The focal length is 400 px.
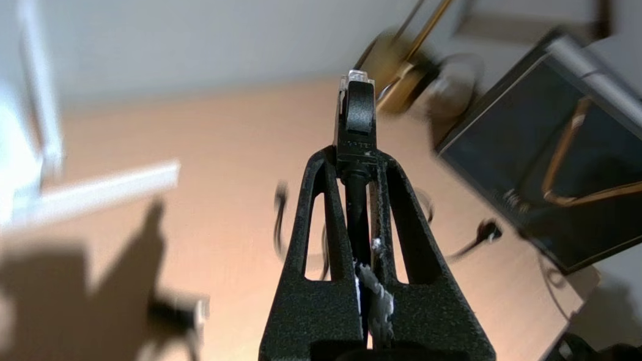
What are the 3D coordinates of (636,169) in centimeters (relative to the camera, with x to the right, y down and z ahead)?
(44.5, -1.5, 56.1)

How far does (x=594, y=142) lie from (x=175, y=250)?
0.583 m

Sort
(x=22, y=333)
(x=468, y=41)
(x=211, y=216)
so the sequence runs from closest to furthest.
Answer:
(x=22, y=333)
(x=211, y=216)
(x=468, y=41)

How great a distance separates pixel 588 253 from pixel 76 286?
0.733 metres

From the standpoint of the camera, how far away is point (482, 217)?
2.148 feet

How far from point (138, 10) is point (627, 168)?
66.3 cm

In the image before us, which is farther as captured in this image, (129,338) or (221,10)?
(221,10)

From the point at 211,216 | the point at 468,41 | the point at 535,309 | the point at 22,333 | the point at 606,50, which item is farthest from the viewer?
the point at 468,41

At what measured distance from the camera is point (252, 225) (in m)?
0.472

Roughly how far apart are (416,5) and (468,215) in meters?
0.363

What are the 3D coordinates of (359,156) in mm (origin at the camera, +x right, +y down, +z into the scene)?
(11, -7, 111)

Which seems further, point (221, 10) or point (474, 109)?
point (474, 109)

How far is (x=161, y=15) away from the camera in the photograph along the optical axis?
42.6 centimetres

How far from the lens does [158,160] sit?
1.541 ft

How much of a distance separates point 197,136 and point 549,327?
562 millimetres

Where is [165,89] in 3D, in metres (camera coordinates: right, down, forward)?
(-0.205, -0.120, 0.520)

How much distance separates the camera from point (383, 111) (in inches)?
28.36

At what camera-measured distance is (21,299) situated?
34.0cm

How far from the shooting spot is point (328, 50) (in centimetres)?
64.5

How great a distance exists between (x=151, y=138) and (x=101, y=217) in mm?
119

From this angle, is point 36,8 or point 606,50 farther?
point 606,50

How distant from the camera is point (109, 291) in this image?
372 mm

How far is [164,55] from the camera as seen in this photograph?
0.473 meters
